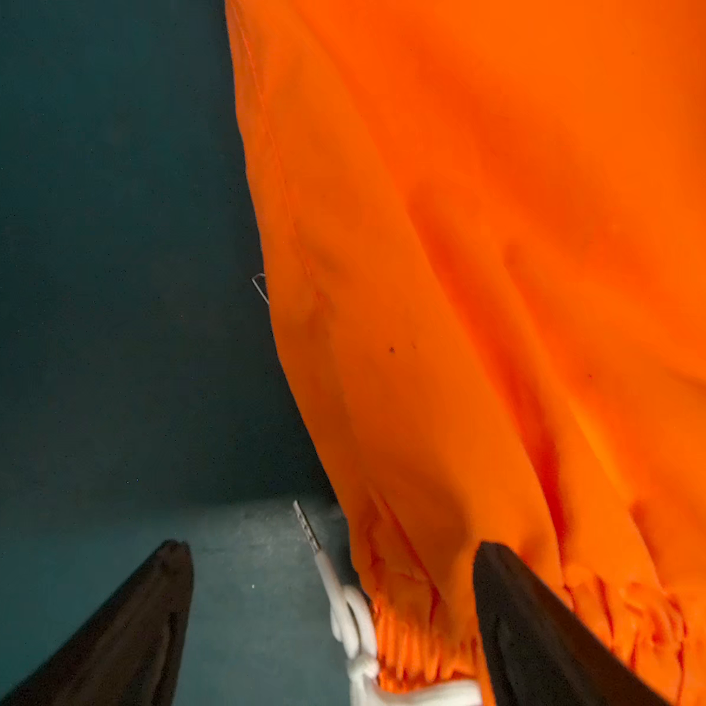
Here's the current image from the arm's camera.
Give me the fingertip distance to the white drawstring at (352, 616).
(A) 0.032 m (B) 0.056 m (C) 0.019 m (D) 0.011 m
B

